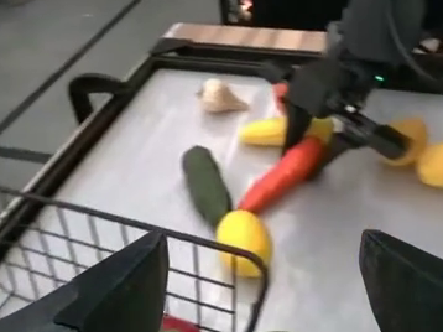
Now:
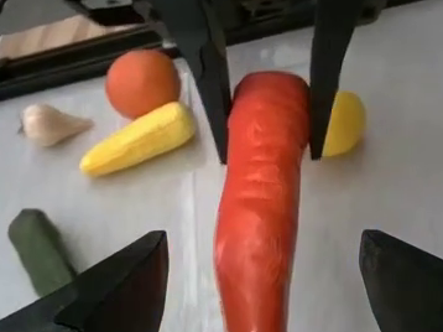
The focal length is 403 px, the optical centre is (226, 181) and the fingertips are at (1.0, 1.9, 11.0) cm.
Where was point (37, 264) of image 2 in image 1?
[200, 184]
